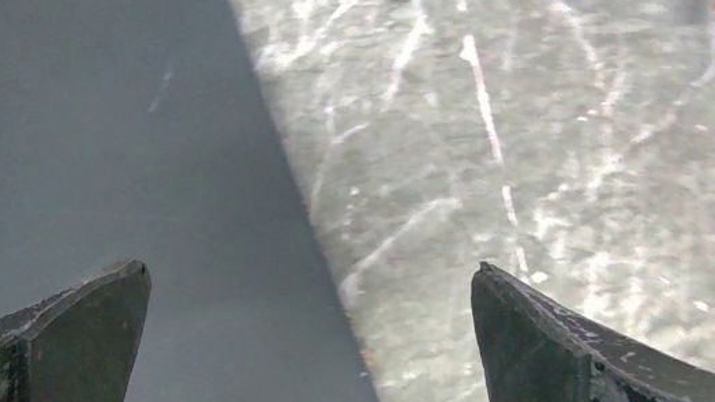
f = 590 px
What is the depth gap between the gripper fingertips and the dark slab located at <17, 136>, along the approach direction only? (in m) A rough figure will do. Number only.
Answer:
0.14
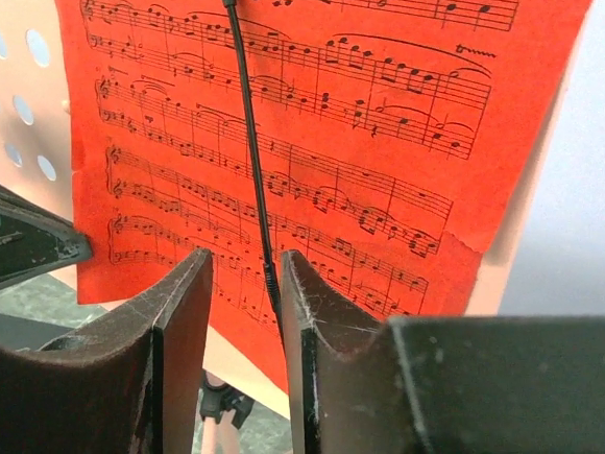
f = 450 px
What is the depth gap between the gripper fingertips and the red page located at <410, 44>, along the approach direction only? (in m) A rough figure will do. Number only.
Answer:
0.04
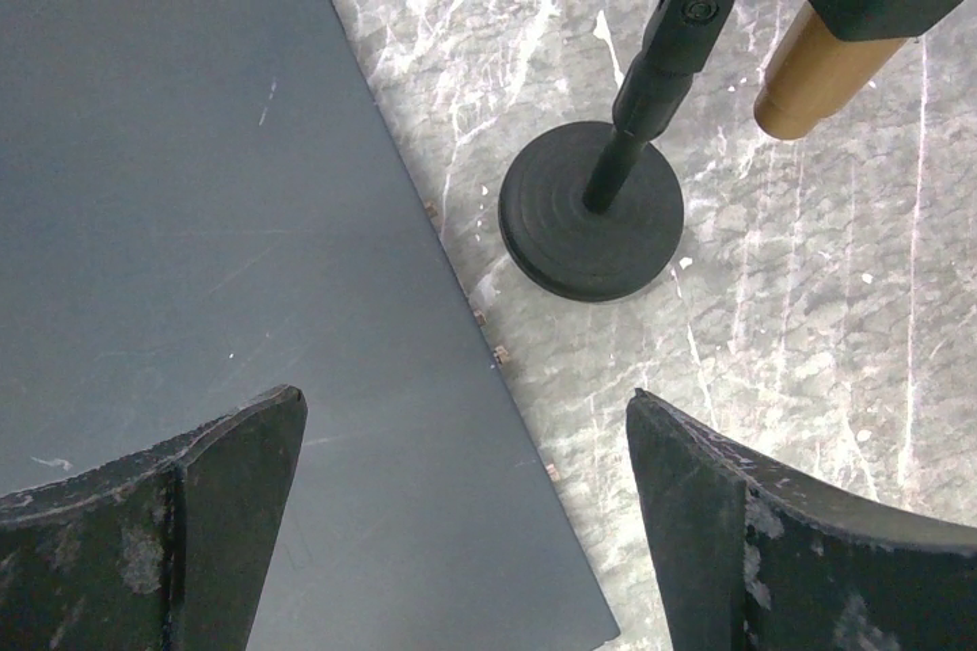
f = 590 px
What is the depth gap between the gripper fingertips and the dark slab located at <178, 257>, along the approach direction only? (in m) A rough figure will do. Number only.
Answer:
0.14
